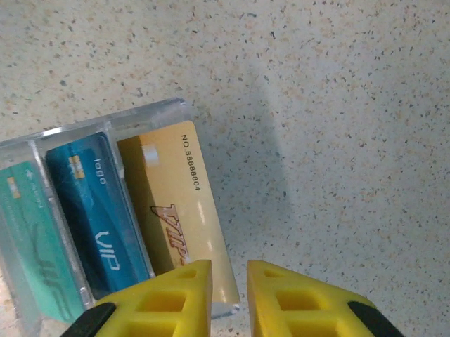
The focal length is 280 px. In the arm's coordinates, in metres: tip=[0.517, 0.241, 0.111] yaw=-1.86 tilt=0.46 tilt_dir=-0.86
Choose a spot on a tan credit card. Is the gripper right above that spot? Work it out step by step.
Tan credit card: at (166, 177)
Going straight down, the gripper lands at: (213, 246)
Offset right in the image: about -0.018 m
Offset up in the image: about 0.030 m
Image right, in the arm's axes = (cos(yaw), sin(yaw)) = (cos(-1.86), sin(-1.86)) = (-0.285, -0.958)
Image up, in the arm's axes = (-sin(yaw), cos(yaw)) = (0.958, -0.285)
Move = offset right * image right + offset up * image up = -0.018 * (-0.285, -0.958) + 0.030 * (0.958, -0.285) = (0.034, 0.009) m
Goal = tip + move = (0.517, 0.241) + (0.034, 0.009) = (0.551, 0.250) m
Distance to move = sqrt(0.034^2 + 0.009^2) = 0.035 m
Lined up (within 0.02 m)? 0.035 >= 0.02, so no
